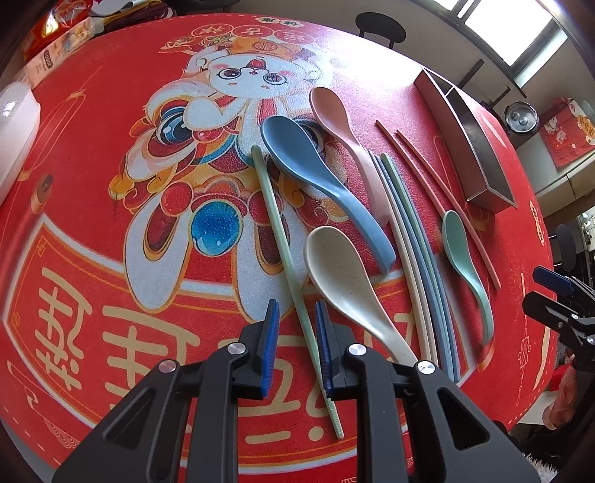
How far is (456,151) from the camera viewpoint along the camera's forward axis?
0.748 feet

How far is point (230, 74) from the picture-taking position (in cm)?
19.8

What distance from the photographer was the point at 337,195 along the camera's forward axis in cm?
15.1

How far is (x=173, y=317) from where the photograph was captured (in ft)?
0.398

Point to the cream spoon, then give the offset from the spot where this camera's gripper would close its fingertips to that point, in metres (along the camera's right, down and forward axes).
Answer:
(334, 268), offset (0.024, -0.022, 0.009)

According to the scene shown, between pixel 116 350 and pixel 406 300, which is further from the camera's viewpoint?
pixel 406 300

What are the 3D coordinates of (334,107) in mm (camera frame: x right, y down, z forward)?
(37, -134, 188)

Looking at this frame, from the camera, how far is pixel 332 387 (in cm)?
6.4

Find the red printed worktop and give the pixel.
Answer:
(92, 148)

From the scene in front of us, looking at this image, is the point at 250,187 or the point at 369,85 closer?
the point at 250,187

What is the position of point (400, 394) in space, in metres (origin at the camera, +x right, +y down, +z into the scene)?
(0.037, 0.052, 0.063)

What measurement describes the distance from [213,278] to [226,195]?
0.192ft

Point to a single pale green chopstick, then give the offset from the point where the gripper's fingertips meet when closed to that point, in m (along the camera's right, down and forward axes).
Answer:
(275, 223), offset (-0.013, -0.051, 0.019)

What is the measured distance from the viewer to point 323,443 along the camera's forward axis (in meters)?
0.114

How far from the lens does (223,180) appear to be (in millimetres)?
156

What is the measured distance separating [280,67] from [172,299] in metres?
0.279

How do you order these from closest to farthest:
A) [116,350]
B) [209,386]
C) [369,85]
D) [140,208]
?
[209,386] → [116,350] → [140,208] → [369,85]

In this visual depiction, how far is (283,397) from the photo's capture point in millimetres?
121

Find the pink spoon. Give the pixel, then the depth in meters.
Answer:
(334, 112), 0.188 meters

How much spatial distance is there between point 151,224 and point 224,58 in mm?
238

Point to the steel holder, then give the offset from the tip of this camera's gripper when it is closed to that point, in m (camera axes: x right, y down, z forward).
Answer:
(479,163), offset (0.215, -0.133, 0.060)

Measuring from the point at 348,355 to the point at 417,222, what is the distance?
14.9 centimetres

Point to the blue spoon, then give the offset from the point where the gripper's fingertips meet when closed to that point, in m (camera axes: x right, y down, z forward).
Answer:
(298, 156), offset (0.002, -0.103, 0.031)
